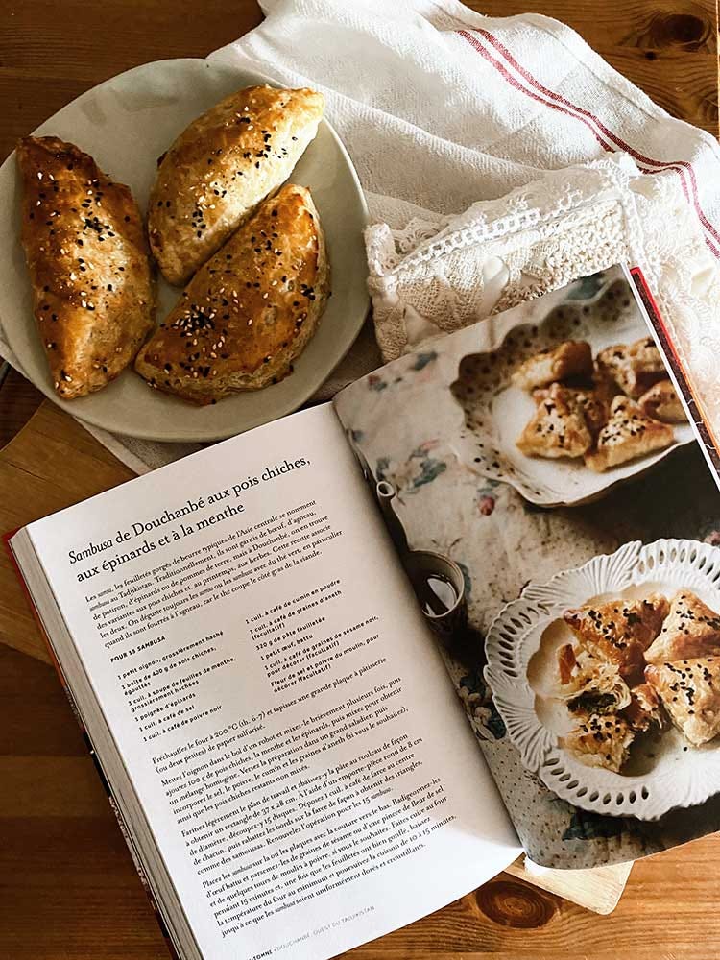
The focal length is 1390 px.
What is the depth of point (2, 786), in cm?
75.6
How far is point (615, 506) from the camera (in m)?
0.70
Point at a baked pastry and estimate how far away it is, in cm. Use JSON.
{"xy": [83, 265], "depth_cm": 72.9}
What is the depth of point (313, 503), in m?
0.72
